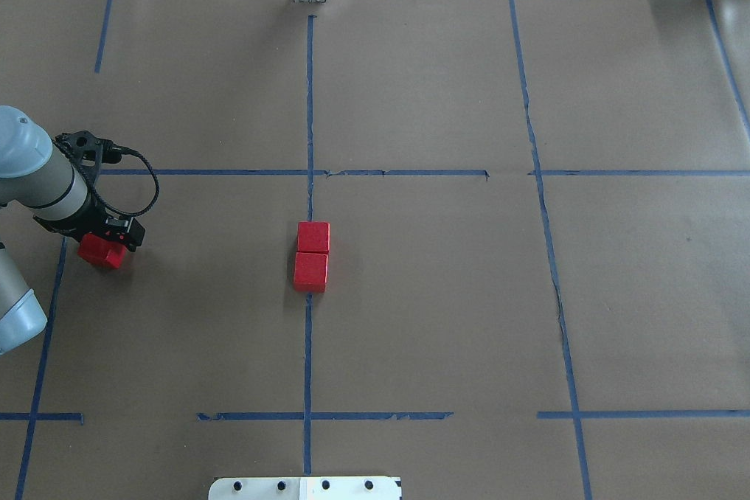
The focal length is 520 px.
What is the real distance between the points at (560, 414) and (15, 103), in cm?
105.6
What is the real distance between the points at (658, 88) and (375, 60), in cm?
53.4
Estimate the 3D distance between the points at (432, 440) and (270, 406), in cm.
24.1
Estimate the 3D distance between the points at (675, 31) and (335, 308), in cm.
87.2
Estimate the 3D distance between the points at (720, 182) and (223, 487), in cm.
95.8
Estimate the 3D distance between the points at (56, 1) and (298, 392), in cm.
89.6
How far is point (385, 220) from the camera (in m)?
0.866
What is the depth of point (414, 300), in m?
0.819
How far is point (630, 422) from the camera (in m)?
0.759
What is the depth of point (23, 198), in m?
0.587
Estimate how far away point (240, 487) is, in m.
0.709
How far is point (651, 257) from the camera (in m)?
0.850
